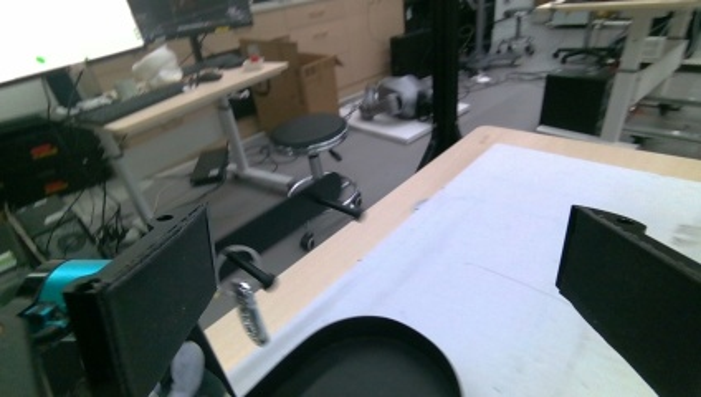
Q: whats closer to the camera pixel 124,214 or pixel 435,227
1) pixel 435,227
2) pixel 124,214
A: 1) pixel 435,227
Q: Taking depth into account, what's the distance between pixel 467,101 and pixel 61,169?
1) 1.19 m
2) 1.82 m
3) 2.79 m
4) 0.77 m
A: 3) 2.79 m
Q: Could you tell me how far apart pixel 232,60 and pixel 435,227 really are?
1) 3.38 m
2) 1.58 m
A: 2) 1.58 m
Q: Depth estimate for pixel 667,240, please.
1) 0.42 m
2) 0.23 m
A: 1) 0.42 m
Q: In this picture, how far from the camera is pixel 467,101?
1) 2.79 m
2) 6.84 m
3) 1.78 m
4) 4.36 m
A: 1) 2.79 m
